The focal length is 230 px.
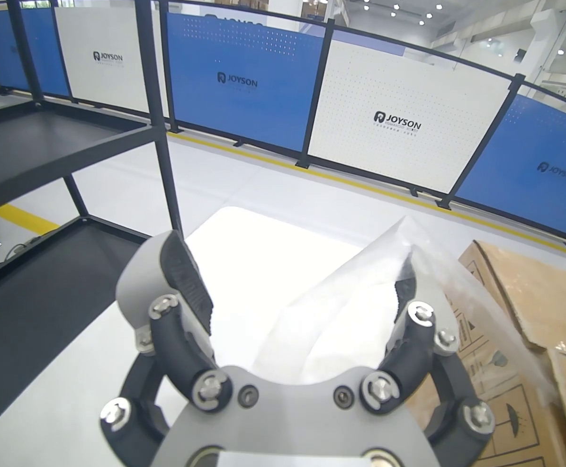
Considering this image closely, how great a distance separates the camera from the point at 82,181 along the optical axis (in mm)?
1555

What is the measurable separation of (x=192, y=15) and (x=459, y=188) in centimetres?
283.3

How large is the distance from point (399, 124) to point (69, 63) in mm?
3441

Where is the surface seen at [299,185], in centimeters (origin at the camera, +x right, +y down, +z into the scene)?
(15.1, -42.9, 202.7)

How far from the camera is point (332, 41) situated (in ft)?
5.596

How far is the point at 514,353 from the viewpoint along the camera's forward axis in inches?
4.66

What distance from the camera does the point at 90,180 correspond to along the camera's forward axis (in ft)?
5.186

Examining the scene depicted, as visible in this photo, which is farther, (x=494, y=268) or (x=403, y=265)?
(x=494, y=268)

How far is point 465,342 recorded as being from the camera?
6.71 inches

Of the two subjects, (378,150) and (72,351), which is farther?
(378,150)

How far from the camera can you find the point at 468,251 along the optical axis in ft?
0.688

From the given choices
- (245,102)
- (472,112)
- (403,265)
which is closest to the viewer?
(403,265)

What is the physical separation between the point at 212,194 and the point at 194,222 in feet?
1.133

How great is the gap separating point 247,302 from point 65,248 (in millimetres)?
649

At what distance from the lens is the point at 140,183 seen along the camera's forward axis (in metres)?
1.644

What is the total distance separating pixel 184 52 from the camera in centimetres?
204.6

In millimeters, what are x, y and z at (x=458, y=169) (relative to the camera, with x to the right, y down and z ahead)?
(1613, -595, 1957)

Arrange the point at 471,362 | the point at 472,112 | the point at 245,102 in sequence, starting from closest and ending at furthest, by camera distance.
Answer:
the point at 471,362, the point at 472,112, the point at 245,102

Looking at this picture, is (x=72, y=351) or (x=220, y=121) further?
(x=220, y=121)

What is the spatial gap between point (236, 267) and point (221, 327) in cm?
9.9

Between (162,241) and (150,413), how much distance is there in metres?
0.061

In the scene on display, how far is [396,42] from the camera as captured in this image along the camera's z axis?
1.628 m

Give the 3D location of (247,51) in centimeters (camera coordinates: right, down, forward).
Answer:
(-30.9, -154.9, 191.0)
